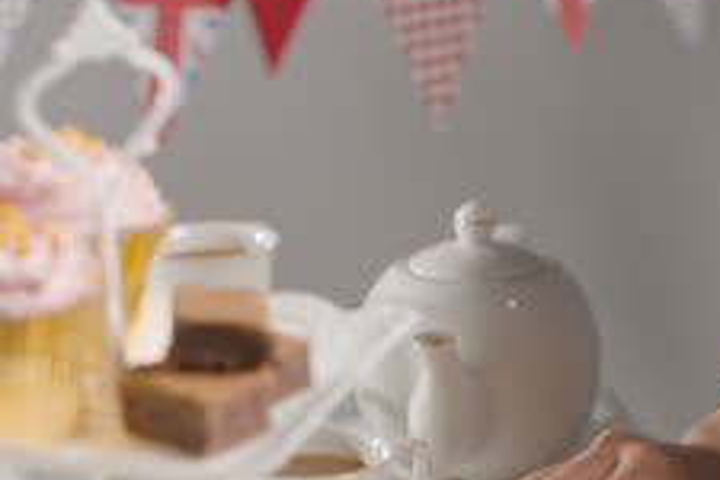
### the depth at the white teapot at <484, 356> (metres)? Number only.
1.510

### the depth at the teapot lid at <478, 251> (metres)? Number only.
1.549

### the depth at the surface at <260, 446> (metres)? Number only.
0.855

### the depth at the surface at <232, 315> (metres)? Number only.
0.877

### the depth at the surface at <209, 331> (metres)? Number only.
0.873

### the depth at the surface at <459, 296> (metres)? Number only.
1.512

